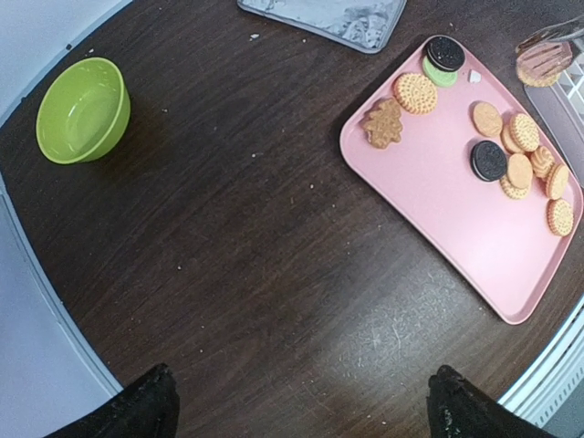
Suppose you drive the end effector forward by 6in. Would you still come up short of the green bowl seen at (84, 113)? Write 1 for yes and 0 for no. 1
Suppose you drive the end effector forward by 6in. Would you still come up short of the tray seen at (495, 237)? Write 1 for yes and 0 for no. 1
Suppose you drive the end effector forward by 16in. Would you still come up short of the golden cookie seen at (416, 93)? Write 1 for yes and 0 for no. 0
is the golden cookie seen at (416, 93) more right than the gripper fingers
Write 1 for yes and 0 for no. 1
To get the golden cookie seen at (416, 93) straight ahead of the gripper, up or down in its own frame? up
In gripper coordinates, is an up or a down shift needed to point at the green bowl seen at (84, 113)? up
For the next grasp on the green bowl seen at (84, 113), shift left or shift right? left
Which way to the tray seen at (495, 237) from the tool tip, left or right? right
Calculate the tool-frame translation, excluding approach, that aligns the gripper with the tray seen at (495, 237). 8.5in right, then 1.7in down
